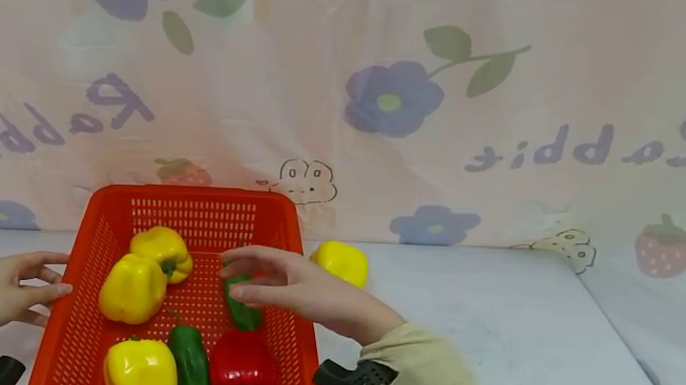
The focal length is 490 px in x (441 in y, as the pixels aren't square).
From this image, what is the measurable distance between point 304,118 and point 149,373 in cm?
34.8

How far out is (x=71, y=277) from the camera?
47.6 centimetres

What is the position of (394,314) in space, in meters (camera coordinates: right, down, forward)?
(0.042, 0.114, 0.429)

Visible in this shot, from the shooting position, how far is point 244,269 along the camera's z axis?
0.51 m

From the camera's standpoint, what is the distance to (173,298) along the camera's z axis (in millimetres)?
601

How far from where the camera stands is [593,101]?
0.58 meters

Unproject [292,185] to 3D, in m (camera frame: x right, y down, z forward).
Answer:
(-0.065, -0.010, 0.649)

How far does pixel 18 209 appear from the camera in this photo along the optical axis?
594 millimetres

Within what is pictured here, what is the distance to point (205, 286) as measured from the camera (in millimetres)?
614

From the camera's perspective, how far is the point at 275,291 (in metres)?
0.43

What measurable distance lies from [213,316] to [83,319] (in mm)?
164

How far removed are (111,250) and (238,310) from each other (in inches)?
7.53

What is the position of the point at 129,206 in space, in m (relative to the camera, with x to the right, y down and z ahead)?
(-0.281, 0.020, 0.615)

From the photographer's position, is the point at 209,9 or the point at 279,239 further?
the point at 279,239

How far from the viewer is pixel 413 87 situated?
540 mm

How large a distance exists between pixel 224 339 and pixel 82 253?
0.642 ft

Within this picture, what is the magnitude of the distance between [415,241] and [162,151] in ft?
1.32

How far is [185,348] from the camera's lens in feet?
1.65

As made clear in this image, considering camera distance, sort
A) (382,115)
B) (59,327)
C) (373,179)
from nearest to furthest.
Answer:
1. (59,327)
2. (382,115)
3. (373,179)

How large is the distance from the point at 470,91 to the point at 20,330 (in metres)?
0.59

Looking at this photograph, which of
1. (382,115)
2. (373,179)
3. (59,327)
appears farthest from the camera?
(373,179)
